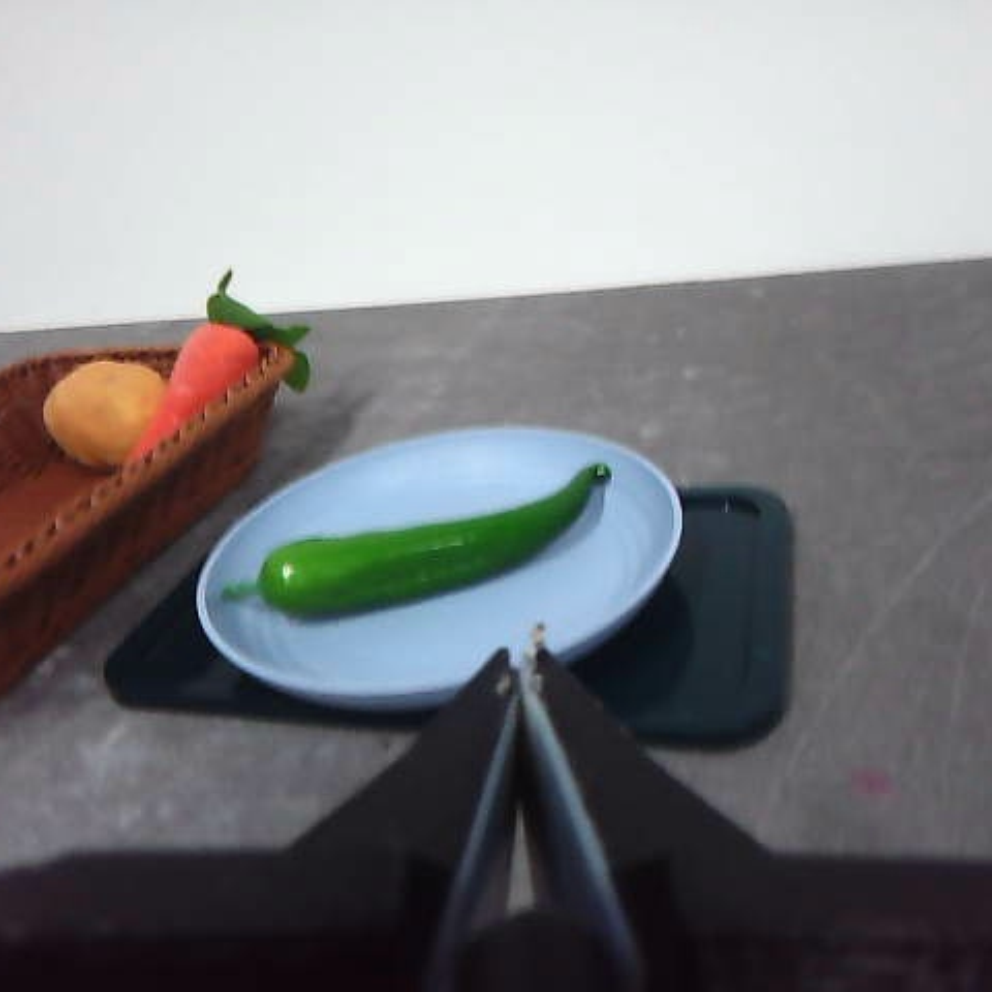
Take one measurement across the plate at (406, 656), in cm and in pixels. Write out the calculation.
Real size ~ 19.0 cm
Opposite edges: (211, 639), (673, 490)
Apparent size = sqrt((673 - 211)**2 + (639 - 490)**2) = 485 px
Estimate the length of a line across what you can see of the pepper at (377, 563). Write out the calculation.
Real size ~ 13.8 cm
Opposite edges: (260, 594), (580, 511)
Apparent size = sqrt((580 - 260)**2 + (594 - 511)**2) = 331 px
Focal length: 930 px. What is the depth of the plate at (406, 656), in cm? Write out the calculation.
Distance = focal length * real size / apparent size = 930 * 19.0 / 485 = 36.4 cm
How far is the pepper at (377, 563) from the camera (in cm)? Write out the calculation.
Distance = focal length * real size / apparent size = 930 * 13.8 / 331 = 38.8 cm
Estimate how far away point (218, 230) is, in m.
0.791
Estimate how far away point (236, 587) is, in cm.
37.8
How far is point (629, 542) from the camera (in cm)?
39.2
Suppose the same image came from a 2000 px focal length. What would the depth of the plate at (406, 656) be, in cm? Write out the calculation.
Distance = focal length * real size / apparent size = 2000 * 19.0 / 485 = 78.4 cm
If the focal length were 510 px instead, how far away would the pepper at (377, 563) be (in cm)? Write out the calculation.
Distance = focal length * real size / apparent size = 510 * 13.8 / 331 = 21.3 cm
